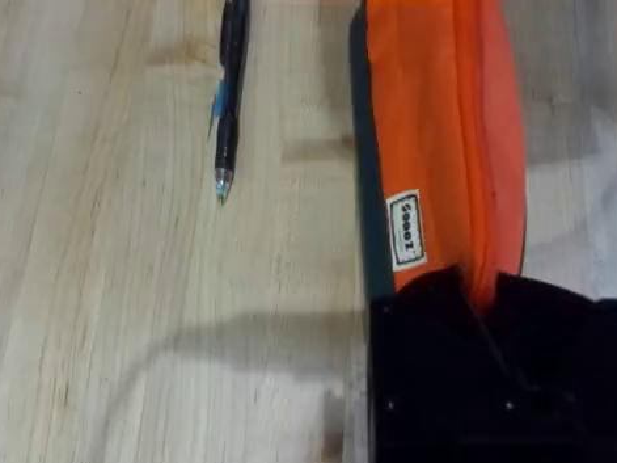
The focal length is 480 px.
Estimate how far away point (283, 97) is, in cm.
29.7
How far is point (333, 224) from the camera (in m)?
0.28
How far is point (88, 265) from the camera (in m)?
0.27
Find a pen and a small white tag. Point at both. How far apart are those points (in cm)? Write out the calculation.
Pen: at (227, 148), depth ≈ 27.9 cm
Small white tag: at (402, 203), depth ≈ 22.9 cm
Gap across the image ≈ 10.5 cm
Depth gap = 27.9 − 22.9 = 5.0 cm
Straight-line distance = √(gap across the image² + depth gap²) = √(10.5² + 5.0²) = 11.6 cm
